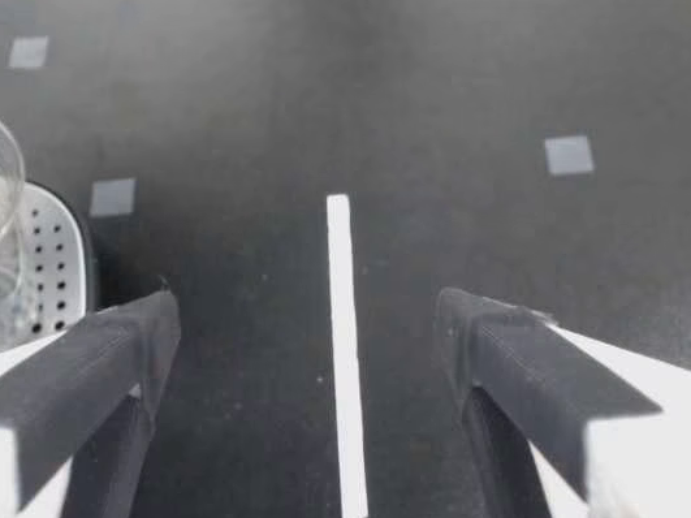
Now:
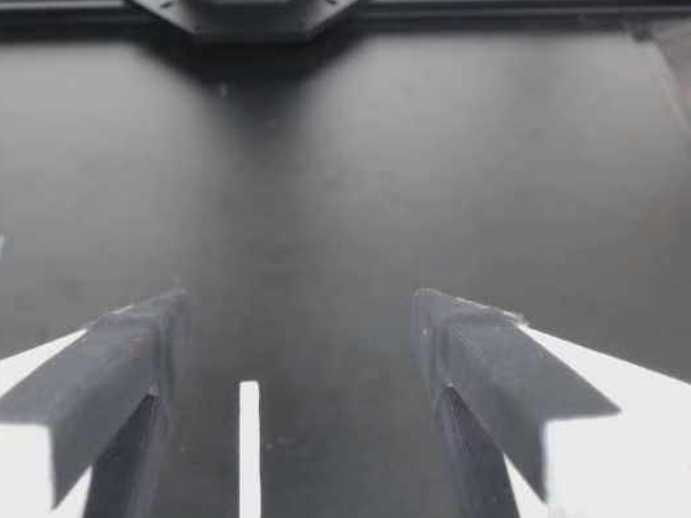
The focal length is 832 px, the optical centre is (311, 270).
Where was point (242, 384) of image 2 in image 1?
[330, 197]
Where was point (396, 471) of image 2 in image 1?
[517, 294]
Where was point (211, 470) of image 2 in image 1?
[299, 299]
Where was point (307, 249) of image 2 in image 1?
[402, 28]
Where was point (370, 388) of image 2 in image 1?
[483, 196]
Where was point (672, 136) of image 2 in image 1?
out of view
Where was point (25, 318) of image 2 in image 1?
[78, 131]
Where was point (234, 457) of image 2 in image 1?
[325, 283]
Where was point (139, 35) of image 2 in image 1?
out of view
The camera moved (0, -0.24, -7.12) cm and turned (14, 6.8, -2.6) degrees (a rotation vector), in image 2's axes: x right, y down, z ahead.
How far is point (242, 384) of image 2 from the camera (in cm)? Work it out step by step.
Match in image 1: (330, 197)
Lens distortion: small
Without the rotation = (330, 197) rotated by (-14, -6.8, 2.6) degrees = (229, 401)
Disparity in y = 401 − 384 = 17 px
Pixels from centre = 401 − 270 = 131 px
Depth = (focal length × move down − pixels from centre × move ahead) / disparity = (832 × (-0.24) − 131 × (-7.12)) / 17 = (-199.68 − (-932.72)) / 17 = 733.04 / 17 = 43.1 cm
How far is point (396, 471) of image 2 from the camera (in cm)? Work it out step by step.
Match in image 1: (517, 294)
Lens distortion: small
Without the rotation = (517, 294) rotated by (-14, -6.8, 2.6) degrees = (414, 508)
Disparity in y = 508 − 471 = 37 px
Pixels from centre = 508 − 270 = 238 px
Depth = (focal length × move down − pixels from centre × move ahead) / disparity = (832 × (-0.24) − 238 × (-7.12)) / 37 = (-199.68 − (-1694.56)) / 37 = 1494.88 / 37 = 40.4 cm
